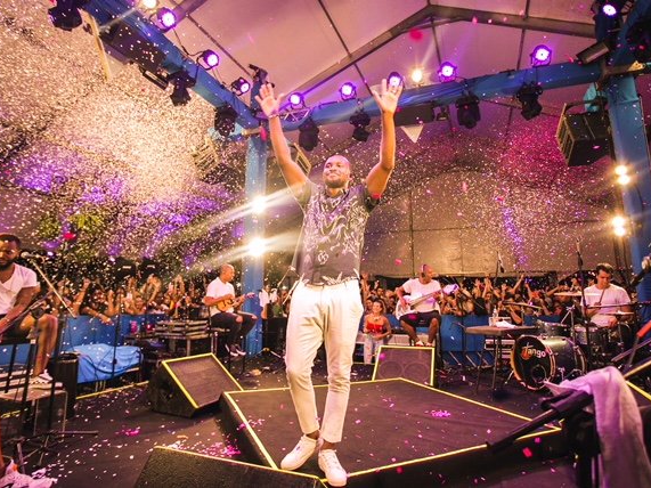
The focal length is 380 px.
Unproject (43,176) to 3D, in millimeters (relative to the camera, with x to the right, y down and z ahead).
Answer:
(-6828, -1645, 8930)

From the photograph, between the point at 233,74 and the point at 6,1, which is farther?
the point at 233,74

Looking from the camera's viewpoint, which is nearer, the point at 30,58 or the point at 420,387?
the point at 420,387

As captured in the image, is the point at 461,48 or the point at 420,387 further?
the point at 461,48

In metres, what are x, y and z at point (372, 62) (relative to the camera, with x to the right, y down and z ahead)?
(1.17, -4.59, 9.57)

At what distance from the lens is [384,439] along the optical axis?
2931 millimetres

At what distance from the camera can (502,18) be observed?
8.11 metres

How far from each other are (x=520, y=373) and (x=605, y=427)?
587 centimetres

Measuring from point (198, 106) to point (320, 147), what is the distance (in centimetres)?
444

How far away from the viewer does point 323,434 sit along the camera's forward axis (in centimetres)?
244

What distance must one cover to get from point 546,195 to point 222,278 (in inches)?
415

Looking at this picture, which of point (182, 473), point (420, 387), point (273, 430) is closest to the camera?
point (182, 473)

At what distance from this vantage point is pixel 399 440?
291 cm

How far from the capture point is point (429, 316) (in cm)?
754

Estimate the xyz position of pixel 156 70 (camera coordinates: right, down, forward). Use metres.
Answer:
(-3.17, -3.26, 6.98)

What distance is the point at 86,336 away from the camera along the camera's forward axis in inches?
256

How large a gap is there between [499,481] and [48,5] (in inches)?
342

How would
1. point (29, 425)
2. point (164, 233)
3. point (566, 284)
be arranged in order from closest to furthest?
point (29, 425) → point (566, 284) → point (164, 233)

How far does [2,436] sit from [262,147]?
25.7 feet

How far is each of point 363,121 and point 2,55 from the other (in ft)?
23.2

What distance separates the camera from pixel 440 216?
44.9 feet

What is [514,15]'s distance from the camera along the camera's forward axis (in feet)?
26.3

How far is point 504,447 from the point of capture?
0.97 metres
